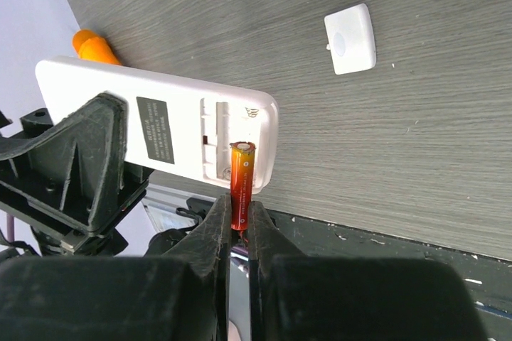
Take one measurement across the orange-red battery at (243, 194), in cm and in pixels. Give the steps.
Real size ≈ 3.8 cm
Opposite edges: (243, 142), (243, 230)
Size in pixels = 230 − 142 = 88 px
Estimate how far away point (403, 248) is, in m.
0.315
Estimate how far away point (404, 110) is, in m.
0.249
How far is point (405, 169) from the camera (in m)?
0.273
